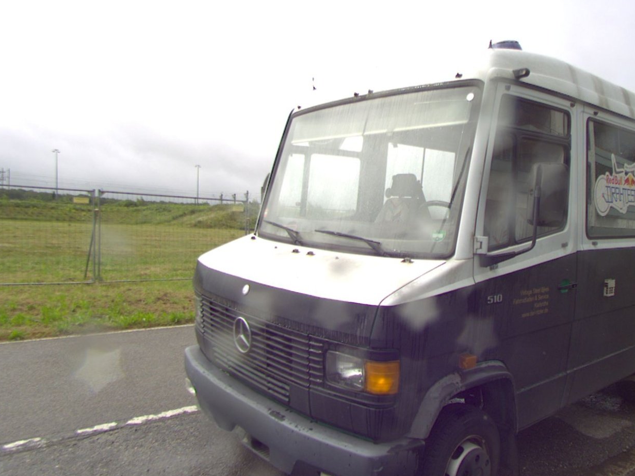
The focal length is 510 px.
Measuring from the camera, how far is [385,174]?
476cm

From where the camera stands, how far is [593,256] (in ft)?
10.8

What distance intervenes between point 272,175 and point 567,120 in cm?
214

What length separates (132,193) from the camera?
1115cm

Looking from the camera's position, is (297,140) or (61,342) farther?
(61,342)

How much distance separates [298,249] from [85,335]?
4207 millimetres

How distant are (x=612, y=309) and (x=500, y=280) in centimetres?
152

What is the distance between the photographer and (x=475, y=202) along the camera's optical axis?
254cm

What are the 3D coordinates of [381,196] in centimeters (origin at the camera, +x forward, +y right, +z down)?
(475, 61, -37)

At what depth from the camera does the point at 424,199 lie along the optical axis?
4394 mm

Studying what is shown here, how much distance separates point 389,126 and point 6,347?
4.78m

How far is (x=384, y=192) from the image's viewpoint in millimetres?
4773

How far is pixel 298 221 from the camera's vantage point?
11.8 ft

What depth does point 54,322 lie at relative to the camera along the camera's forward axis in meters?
6.81

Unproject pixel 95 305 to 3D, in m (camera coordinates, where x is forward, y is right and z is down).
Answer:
(7.63, -3.20, 0.94)

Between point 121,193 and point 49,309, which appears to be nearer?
point 49,309

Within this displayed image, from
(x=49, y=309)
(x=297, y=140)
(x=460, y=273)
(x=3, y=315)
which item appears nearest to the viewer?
(x=460, y=273)

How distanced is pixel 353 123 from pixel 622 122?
193cm

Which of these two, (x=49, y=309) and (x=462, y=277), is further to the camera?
(x=49, y=309)

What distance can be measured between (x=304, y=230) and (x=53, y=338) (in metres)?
4.04

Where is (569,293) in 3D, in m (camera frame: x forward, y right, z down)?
(3.02, 1.54, 0.33)

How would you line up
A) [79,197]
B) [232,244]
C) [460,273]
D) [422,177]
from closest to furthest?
[460,273] < [232,244] < [422,177] < [79,197]

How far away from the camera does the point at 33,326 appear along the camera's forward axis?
6377 millimetres
